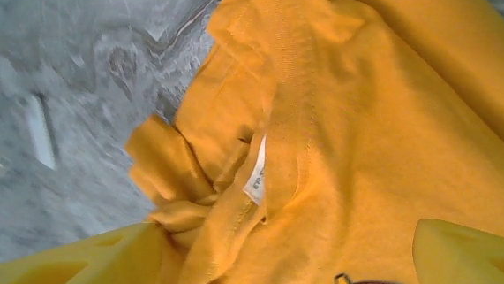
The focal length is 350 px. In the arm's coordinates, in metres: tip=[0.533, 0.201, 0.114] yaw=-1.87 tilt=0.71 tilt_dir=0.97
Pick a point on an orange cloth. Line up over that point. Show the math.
Orange cloth: at (402, 106)
Going straight down, the gripper lands at: (395, 154)
Offset right in the image ≈ 0.003 m
Offset up in the image ≈ 0.022 m
Image right, in the arm's axes = (cos(yaw), sin(yaw)) = (cos(-1.87), sin(-1.87)) = (-0.295, -0.956)
Image up, in the arm's axes = (-sin(yaw), cos(yaw)) = (0.956, -0.295)
Move = offset right × image right + offset up × image up = 0.003 × (-0.295, -0.956) + 0.022 × (0.956, -0.295) = (0.020, -0.009) m
New position = tip + move = (0.533, 0.201) + (0.020, -0.009) = (0.553, 0.192) m
Length of the move = √(0.020² + (-0.009)²) = 0.022 m
Lined up to begin with (within 0.02 m)? 0.022 ≥ 0.02, so no
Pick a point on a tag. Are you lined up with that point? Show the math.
Tag: at (253, 188)
Going straight down, the gripper lands at: (395, 154)
Offset right in the image ≈ -0.073 m
Offset up in the image ≈ -0.033 m
Image right, in the arm's axes = (cos(yaw), sin(yaw)) = (cos(-1.87), sin(-1.87)) = (-0.295, -0.956)
Image up, in the arm's axes = (-sin(yaw), cos(yaw)) = (0.956, -0.295)
Move = offset right × image right + offset up × image up = -0.073 × (-0.295, -0.956) + (-0.033) × (0.956, -0.295) = (-0.010, 0.080) m
New position = tip + move = (0.533, 0.201) + (-0.010, 0.080) = (0.523, 0.281) m
Length of the move = √((-0.010)² + 0.080²) = 0.081 m
Lined up (within 0.02 m)? 0.081 ≥ 0.02, so no
